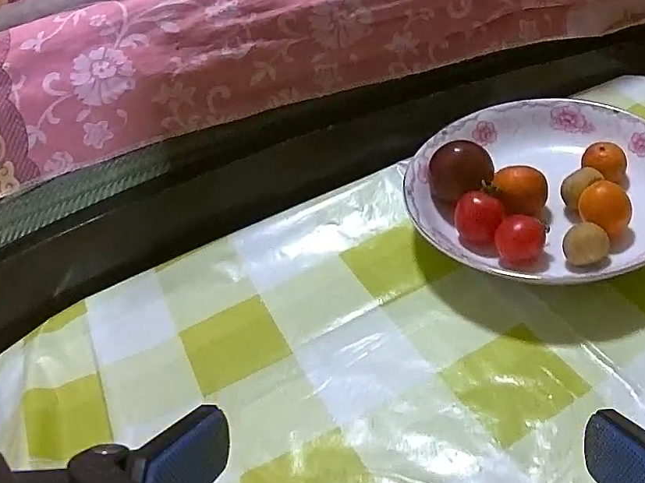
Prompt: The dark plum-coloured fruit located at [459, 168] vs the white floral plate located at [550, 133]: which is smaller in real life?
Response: dark plum-coloured fruit

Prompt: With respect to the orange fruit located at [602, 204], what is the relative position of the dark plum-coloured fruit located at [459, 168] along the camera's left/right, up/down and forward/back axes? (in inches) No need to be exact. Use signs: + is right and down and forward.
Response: (-3, -1, 1)

